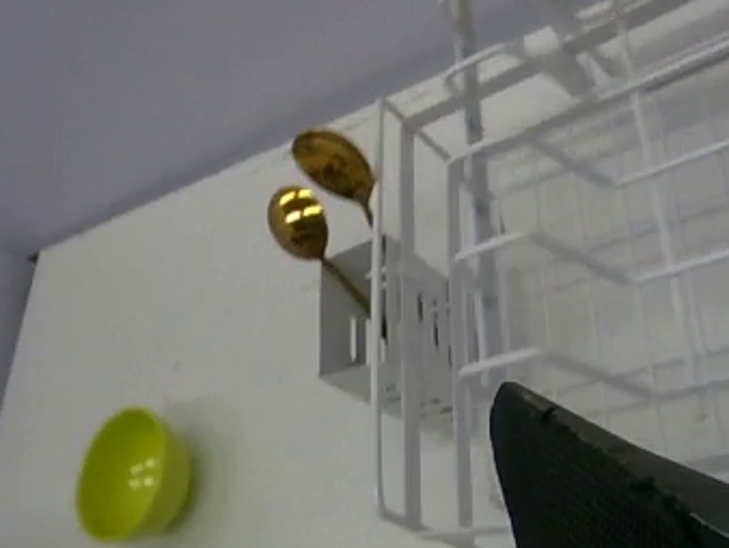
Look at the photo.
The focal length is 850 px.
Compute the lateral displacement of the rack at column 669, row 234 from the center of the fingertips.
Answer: 25.0 centimeters to the right, roughly.
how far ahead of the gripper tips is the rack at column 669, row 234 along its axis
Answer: About 25.8 centimeters along the axis.
